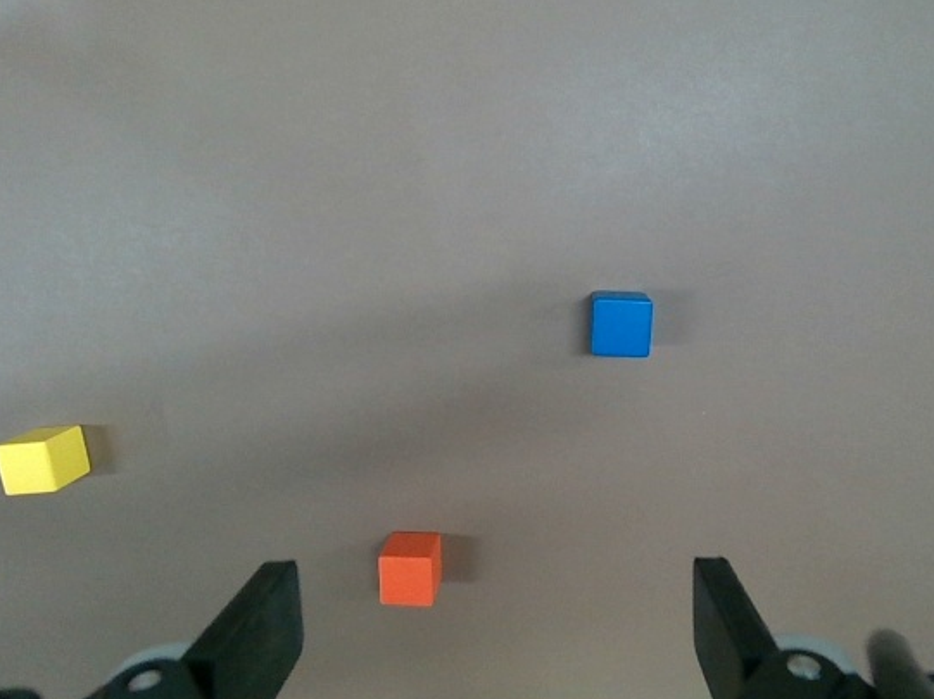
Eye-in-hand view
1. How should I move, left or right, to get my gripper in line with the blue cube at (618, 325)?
Right
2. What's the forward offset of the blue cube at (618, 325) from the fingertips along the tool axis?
~40.2 cm
